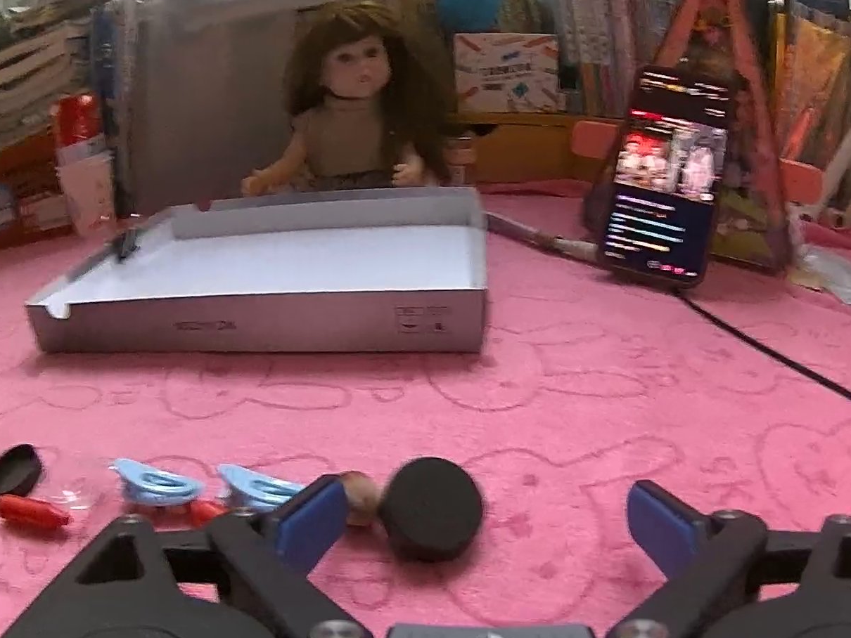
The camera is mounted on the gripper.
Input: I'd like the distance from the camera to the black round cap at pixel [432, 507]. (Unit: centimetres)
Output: 16
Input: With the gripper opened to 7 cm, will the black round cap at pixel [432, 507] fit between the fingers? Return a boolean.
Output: True
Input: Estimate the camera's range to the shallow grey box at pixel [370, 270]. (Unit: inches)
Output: 14
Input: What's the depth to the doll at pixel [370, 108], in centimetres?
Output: 47
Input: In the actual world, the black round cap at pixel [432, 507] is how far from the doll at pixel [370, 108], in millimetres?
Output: 443
